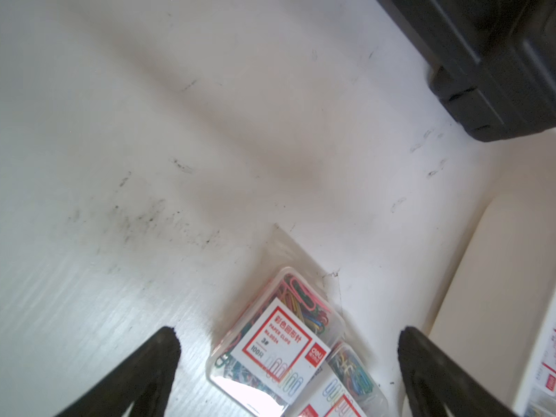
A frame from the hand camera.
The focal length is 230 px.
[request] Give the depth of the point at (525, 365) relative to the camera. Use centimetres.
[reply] It's 11.2 centimetres away.
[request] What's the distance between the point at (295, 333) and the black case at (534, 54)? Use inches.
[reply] 7.7 inches
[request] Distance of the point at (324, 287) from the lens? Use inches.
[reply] That's 6.3 inches.
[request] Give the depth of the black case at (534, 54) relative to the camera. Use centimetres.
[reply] Its depth is about 12.0 centimetres.
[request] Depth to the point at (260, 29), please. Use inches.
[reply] The camera is 5.8 inches from the point at (260, 29).
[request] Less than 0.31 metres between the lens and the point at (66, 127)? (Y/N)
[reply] Y
